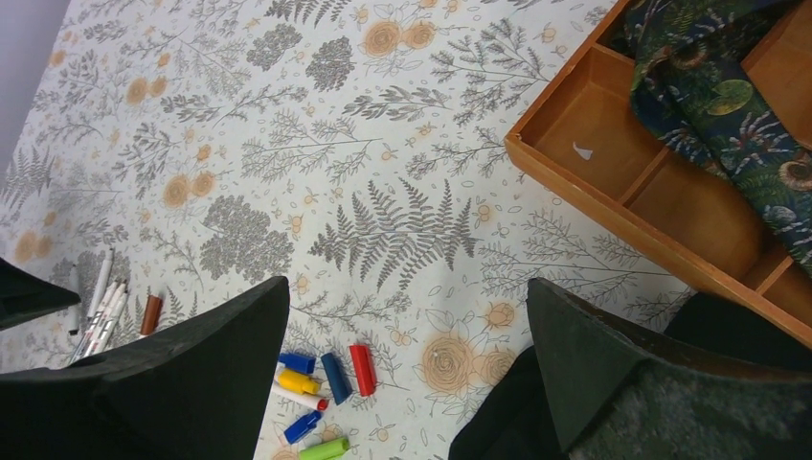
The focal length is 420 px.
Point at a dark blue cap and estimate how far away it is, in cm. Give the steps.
Pixel: (336, 379)
Endpoints: (329, 352), (344, 400)
Apparent span = √((344 - 329)² + (400 - 352)²) = 50 px
Actual span ≈ 4.0 cm
Distance = focal length · actual span / apparent span = 420 · 4.0 / 50 = 33.6 cm
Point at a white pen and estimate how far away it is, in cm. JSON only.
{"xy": [108, 256], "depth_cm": 49.1}
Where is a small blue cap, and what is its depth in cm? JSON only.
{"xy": [300, 363], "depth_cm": 35.5}
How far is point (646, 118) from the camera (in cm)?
24.8
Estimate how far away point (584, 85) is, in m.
0.32
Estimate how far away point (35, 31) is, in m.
0.67
